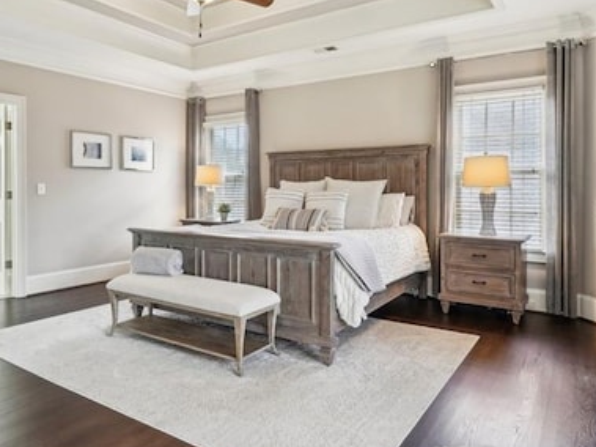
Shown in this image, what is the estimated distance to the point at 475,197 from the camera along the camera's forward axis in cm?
499

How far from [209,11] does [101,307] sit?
3.46m

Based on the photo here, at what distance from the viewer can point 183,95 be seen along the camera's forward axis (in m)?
6.87

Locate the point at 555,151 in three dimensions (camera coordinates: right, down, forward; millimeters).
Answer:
(2345, -662, 4422)

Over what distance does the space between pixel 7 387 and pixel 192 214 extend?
435 cm

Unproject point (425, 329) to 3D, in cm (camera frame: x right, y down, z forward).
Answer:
(106, 89, 413)

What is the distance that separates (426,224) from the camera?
5.18 meters

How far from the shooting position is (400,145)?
17.5 ft

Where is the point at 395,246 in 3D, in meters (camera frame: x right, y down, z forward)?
(0.87, 0.20, 4.37)

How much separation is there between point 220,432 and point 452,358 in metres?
1.81

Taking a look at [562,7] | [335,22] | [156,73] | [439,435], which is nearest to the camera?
[439,435]

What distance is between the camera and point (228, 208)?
634 cm

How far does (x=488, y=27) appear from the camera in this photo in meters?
4.56

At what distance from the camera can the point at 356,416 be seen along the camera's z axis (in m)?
2.59

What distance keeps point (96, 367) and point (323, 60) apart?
421cm

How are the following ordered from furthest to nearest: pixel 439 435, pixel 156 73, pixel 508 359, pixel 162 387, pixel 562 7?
pixel 156 73, pixel 562 7, pixel 508 359, pixel 162 387, pixel 439 435

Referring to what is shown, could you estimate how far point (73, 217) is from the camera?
18.2 ft

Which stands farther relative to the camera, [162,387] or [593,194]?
[593,194]

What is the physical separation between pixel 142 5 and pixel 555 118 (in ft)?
13.9

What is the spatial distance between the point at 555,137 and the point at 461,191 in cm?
102

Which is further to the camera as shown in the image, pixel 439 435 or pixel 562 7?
pixel 562 7

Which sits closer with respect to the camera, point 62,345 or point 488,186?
point 62,345

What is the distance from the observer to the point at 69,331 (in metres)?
3.91
